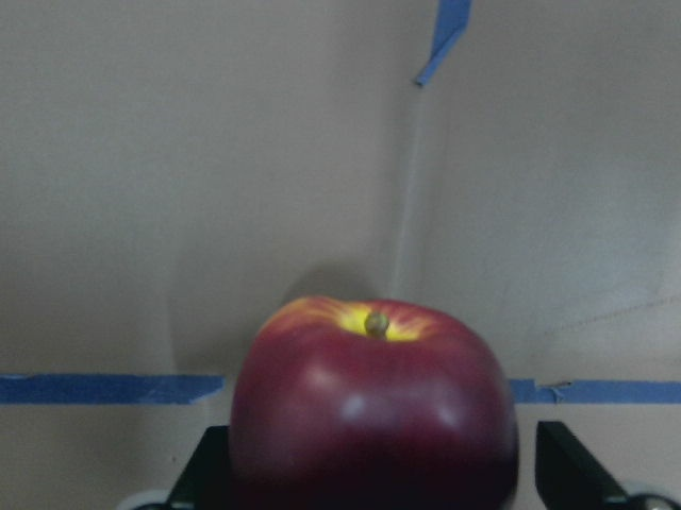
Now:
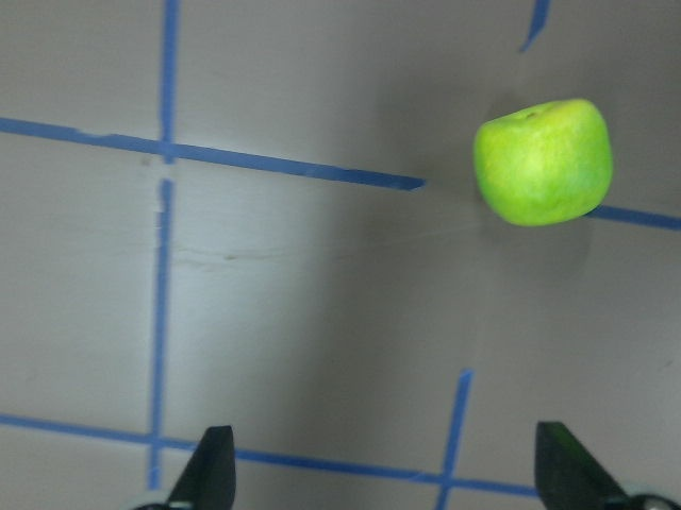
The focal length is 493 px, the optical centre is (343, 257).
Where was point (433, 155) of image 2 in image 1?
[231, 325]
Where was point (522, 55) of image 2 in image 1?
[411, 98]
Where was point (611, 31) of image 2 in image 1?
[587, 45]
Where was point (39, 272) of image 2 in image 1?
out of view
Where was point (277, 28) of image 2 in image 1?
out of view
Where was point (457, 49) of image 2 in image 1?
[258, 84]
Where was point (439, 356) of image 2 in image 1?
out of view
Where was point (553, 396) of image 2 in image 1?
out of view
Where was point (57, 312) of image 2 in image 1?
out of view
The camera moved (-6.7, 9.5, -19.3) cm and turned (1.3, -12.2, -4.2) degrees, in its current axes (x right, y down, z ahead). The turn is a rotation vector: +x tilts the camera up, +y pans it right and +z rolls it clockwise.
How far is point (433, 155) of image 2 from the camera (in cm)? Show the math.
Same point in image 1: (231, 325)
Lens distortion: small
Corrected for the turn = (231, 325) rotated by (-1.3, 12.2, 4.2) degrees = (333, 330)
Shift in y = 330 − 155 = 175 px
Pixels from centre = 330 − 257 = 73 px
Depth = (focal length × move down − pixels from centre × move ahead) / shift = (493 × 9.5 − 73 × (-19.3)) / 175 = (4683.5 − (-1408.9)) / 175 = 6092.4 / 175 = 34.8 cm
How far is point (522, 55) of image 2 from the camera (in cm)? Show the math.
Same point in image 1: (411, 98)
Lens distortion: small
Corrected for the turn = (411, 98) rotated by (-1.3, 12.2, 4.2) degrees = (534, 111)
Shift in y = 111 − 55 = 56 px
Pixels from centre = 111 − 257 = -146 px
Depth = (focal length × move down − pixels from centre × move ahead) / shift = (493 × 9.5 − (-146) × (-19.3)) / 56 = (4683.5 − 2817.8) / 56 = 1865.7 / 56 = 33.3 cm
